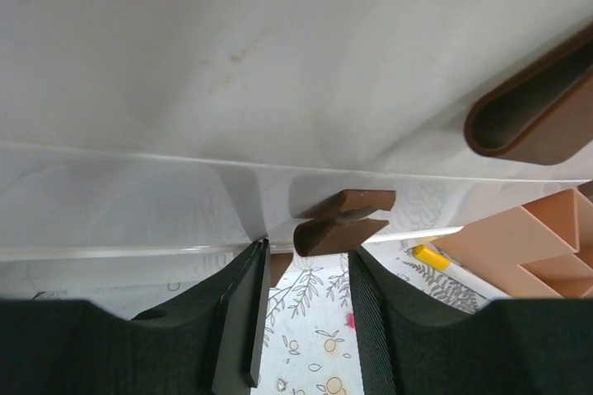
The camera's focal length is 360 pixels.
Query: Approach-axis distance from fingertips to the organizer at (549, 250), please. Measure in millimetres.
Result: 60 millimetres.
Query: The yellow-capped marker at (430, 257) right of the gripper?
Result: Yes.
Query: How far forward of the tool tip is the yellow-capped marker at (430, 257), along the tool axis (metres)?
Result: 0.072 metres.
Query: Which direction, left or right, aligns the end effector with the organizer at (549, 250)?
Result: Right.
